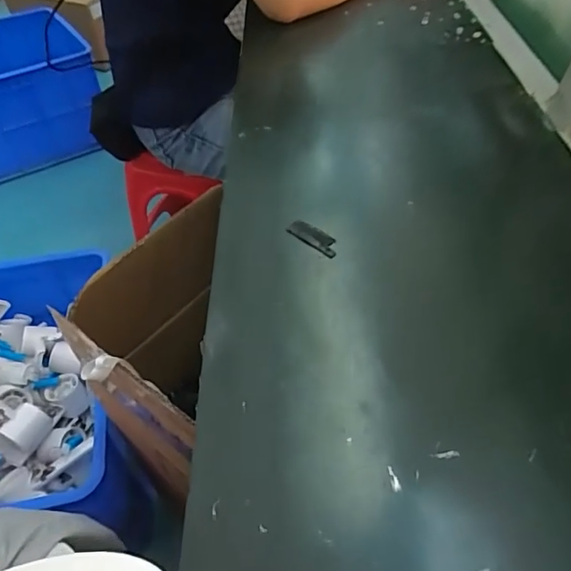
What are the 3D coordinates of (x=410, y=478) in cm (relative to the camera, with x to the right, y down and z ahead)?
(6.4, 9.8, 24.3)

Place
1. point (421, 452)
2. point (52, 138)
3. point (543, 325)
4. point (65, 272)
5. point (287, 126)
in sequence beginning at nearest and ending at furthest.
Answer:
point (421, 452) → point (543, 325) → point (287, 126) → point (65, 272) → point (52, 138)

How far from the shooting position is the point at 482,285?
1.210 feet

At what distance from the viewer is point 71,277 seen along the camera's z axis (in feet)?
3.229

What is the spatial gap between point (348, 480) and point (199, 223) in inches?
17.02

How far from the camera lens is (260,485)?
24.4cm

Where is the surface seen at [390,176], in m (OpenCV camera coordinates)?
(0.096, -0.099, 0.437)

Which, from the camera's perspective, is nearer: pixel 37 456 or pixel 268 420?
pixel 268 420

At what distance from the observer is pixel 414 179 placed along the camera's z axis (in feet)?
1.400

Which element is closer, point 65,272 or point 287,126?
point 287,126

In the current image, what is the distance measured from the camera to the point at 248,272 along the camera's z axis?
35.8 centimetres

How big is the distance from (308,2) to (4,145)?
1.330 meters

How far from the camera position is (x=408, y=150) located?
44.3 cm

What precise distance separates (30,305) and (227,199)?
766 mm

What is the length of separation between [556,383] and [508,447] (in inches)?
2.35

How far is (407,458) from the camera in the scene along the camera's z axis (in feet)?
0.823

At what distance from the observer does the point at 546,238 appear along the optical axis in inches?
14.78

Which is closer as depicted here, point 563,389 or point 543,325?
point 563,389

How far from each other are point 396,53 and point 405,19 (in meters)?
0.114

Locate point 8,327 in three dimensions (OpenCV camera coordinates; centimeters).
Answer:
(-56.4, 8.5, 97.4)

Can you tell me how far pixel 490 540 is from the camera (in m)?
0.222

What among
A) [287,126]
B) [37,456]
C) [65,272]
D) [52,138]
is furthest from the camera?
[52,138]

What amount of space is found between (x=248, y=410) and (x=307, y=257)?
12.8 centimetres
